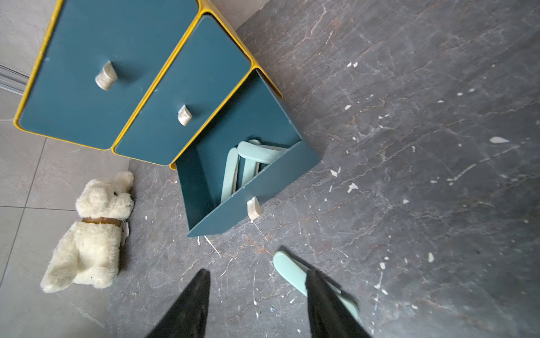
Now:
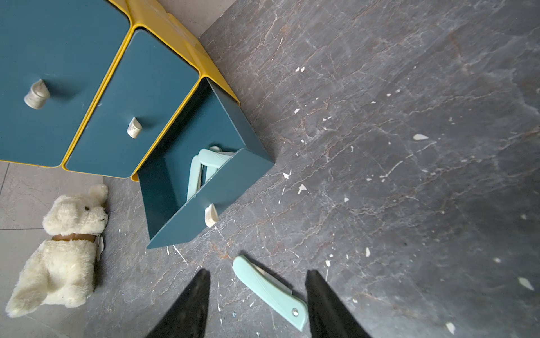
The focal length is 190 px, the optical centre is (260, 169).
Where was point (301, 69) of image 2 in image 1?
[354, 65]
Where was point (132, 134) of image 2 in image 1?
[183, 122]
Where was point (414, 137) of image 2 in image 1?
[491, 140]
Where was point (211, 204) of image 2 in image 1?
[254, 197]
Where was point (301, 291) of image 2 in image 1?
[350, 292]
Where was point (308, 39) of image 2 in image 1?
[362, 34]
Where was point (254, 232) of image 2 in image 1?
[296, 229]
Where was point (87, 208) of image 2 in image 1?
[115, 193]
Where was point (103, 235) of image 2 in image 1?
[128, 221]
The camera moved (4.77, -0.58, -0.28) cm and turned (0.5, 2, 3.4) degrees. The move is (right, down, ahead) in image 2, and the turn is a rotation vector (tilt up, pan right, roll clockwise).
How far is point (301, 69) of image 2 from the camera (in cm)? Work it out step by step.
Match in image 1: (354, 65)
Lens distortion: small, but non-square pixels can throw off triangulation
Depth ≈ 24.1 cm
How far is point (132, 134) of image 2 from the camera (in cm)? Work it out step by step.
Match in image 1: (183, 122)
Lens distortion: small
Corrected for the turn = (183, 122) rotated by (-0.5, -2, -3.4) degrees = (173, 128)
Parallax in x = 173 - 132 = 41 px
Pixels from centre = 173 - 260 = -87 px
Depth = (focal length · move right - pixels from centre · move ahead) / parallax = (190 · 4.77 - (-87) · (-0.28)) / 41 = (906.3 - 24.36) / 41 = 881.94 / 41 = 21.5 cm
